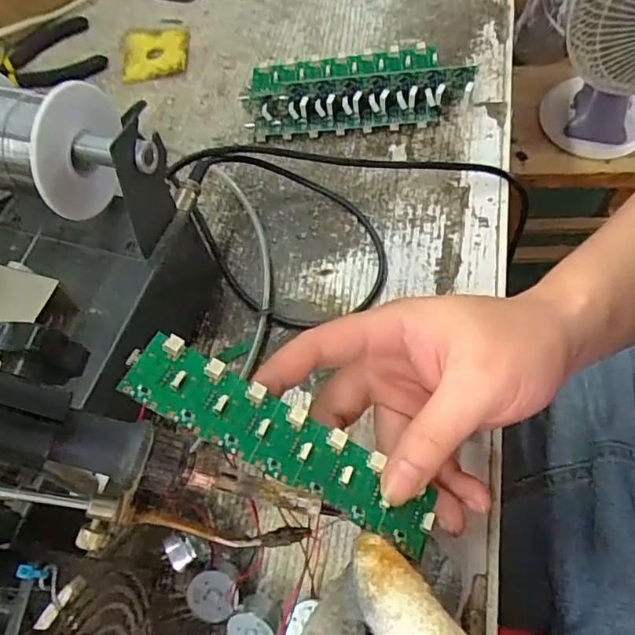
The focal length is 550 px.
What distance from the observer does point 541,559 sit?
39.9cm

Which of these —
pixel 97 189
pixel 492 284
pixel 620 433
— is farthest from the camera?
pixel 620 433

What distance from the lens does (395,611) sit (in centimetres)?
18.1

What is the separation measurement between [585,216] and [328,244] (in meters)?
0.85

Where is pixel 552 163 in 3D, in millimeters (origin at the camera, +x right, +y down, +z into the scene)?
(327, -214, 761)

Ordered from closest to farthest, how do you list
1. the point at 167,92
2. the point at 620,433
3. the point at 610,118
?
the point at 620,433, the point at 167,92, the point at 610,118

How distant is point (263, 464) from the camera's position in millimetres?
220

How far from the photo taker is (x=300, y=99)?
0.40m

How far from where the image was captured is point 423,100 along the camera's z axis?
400 millimetres

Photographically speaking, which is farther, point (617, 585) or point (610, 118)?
point (610, 118)

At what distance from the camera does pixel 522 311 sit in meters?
0.25

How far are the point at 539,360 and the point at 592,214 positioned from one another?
961 millimetres

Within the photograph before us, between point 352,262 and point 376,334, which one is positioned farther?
point 352,262

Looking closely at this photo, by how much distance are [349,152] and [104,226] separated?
0.604 feet

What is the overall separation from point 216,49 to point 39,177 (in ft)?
0.89

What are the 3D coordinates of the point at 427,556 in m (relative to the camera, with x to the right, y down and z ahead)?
(0.045, 0.099, 0.227)

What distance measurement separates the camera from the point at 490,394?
0.720ft

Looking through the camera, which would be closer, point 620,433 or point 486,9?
point 620,433

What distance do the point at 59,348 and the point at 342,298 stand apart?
0.19 m

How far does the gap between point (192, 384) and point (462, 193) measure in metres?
0.23

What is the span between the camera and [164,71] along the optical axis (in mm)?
454

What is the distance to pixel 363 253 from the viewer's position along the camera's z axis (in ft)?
1.17

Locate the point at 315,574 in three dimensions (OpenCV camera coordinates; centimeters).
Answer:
(-0.1, 12.5, 26.7)
